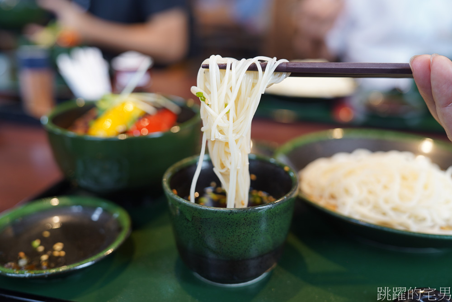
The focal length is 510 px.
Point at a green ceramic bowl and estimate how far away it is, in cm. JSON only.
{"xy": [120, 151], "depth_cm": 40.3}
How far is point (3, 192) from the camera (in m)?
0.46
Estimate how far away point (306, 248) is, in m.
0.39
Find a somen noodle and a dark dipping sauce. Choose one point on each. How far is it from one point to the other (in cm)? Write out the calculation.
Somen noodle: pixel (230, 119), depth ≈ 33.7 cm
Dark dipping sauce: pixel (221, 198), depth ≈ 38.7 cm
Gap across the image ≈ 5.8 cm
Depth gap = 38.7 - 33.7 = 5.0 cm
Straight-line distance = sqrt(gap across the image^2 + depth gap^2) = sqrt(5.8^2 + 5.0^2) = 7.7 cm
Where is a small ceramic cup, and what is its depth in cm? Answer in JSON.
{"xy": [233, 227], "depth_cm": 32.3}
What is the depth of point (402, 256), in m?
0.38
